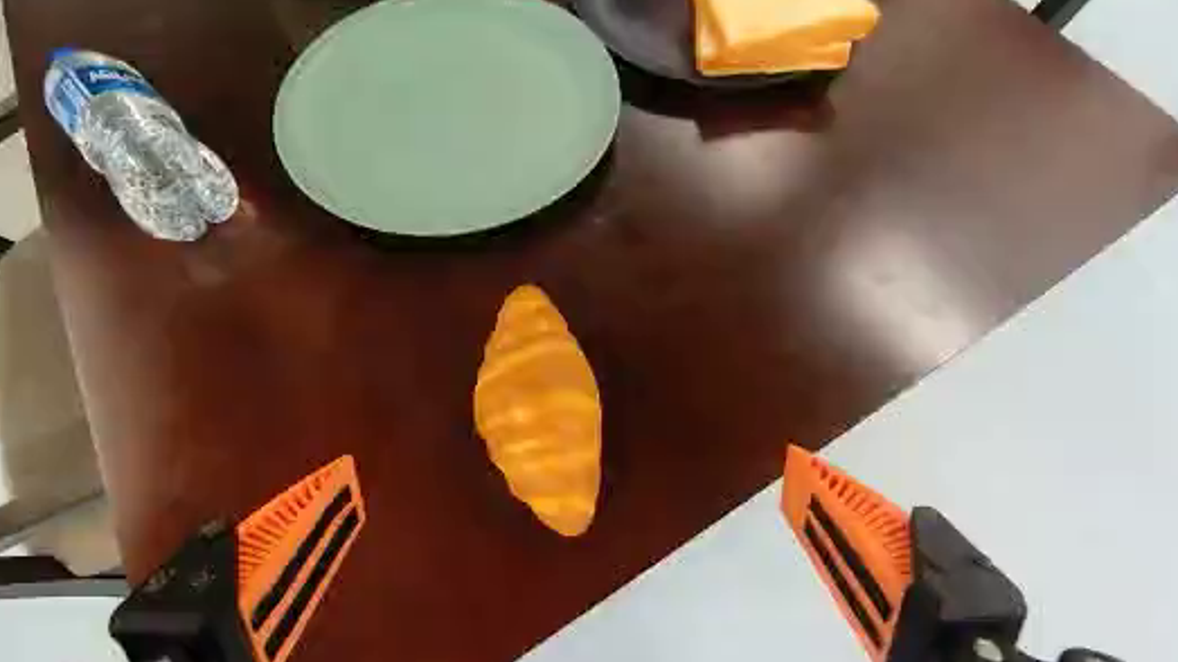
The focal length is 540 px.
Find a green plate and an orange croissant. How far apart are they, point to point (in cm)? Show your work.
Green plate: pixel (447, 111), depth ≈ 41.0 cm
Orange croissant: pixel (537, 392), depth ≈ 27.6 cm
Offset across the image ≈ 21.9 cm
Depth offset = 41.0 - 27.6 = 13.4 cm
Total distance = √(offset across the image² + depth offset²) = √(21.9² + 13.4²) = 25.7 cm
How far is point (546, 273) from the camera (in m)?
0.356
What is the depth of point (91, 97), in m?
0.343
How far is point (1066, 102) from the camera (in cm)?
41.7
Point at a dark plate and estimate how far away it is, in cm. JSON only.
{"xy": [640, 21], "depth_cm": 45.6}
